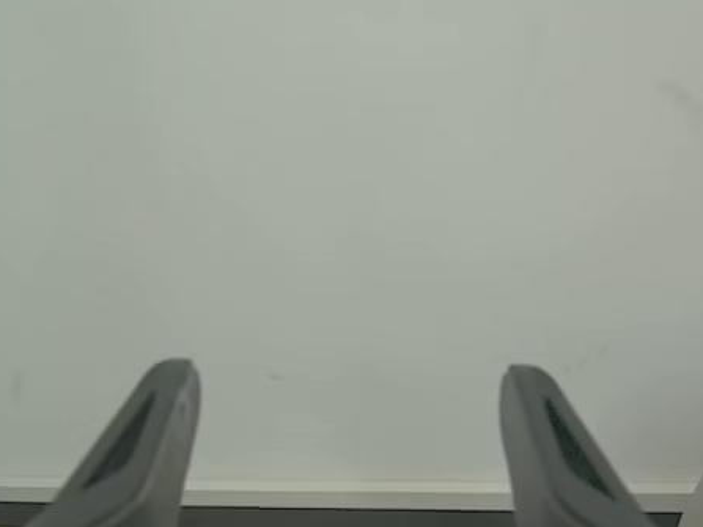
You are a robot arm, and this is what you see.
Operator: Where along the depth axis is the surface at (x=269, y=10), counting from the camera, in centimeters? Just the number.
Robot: 55
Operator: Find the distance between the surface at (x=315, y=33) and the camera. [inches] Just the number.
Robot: 22
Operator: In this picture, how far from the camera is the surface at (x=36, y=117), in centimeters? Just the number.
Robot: 61
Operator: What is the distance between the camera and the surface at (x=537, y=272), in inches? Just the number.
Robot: 24
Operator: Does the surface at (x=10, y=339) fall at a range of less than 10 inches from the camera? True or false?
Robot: false
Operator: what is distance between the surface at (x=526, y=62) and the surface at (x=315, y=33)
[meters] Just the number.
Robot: 0.15
